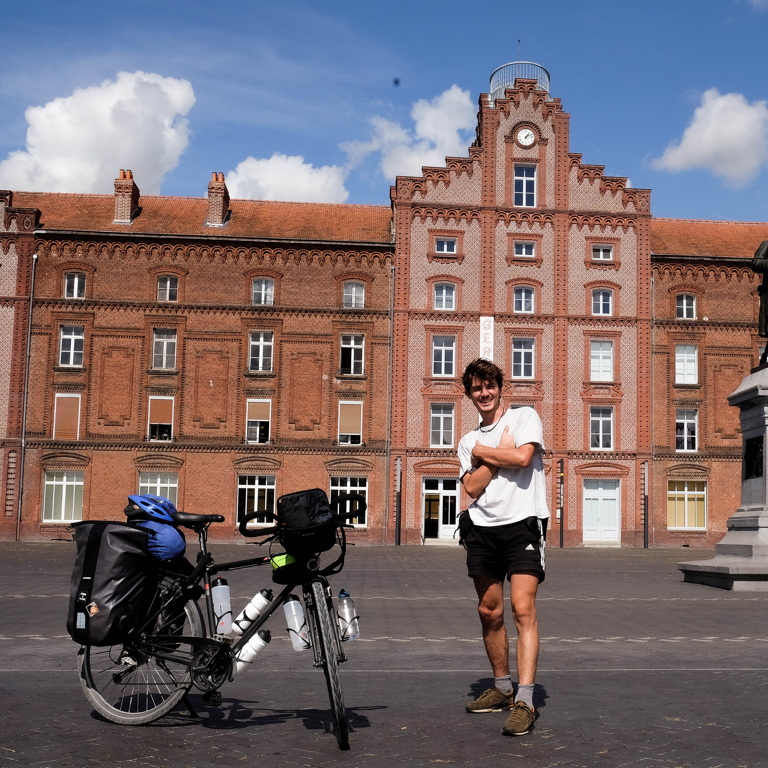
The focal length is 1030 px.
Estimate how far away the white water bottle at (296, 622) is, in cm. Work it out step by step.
Endpoints: (289, 595), (303, 650)
Real size ~ 30.1 cm
Size in pixels = sqrt((303 - 289)**2 + (650 - 595)**2) = 57 px
Distance from the camera = focal length * real size / size in pixels = 1030 * 30.1 / 57 = 543.9 cm
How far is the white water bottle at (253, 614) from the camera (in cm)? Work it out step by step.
Endpoints: (270, 589), (234, 632)
Real size ~ 30.8 cm
Size in pixels = sqrt((270 - 234)**2 + (632 - 589)**2) = 56 px
Distance from the camera = focal length * real size / size in pixels = 1030 * 30.8 / 56 = 566.5 cm
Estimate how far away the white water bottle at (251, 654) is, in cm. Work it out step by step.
Endpoints: (268, 630), (232, 673)
Real size ~ 30.5 cm
Size in pixels = sqrt((268 - 232)**2 + (673 - 630)**2) = 56 px
Distance from the camera = focal length * real size / size in pixels = 1030 * 30.5 / 56 = 561.0 cm
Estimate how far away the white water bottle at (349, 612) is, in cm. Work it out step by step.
Endpoints: (343, 589), (351, 641)
Real size ~ 28.1 cm
Size in pixels = sqrt((351 - 343)**2 + (641 - 589)**2) = 53 px
Distance from the camera = focal length * real size / size in pixels = 1030 * 28.1 / 53 = 546.1 cm
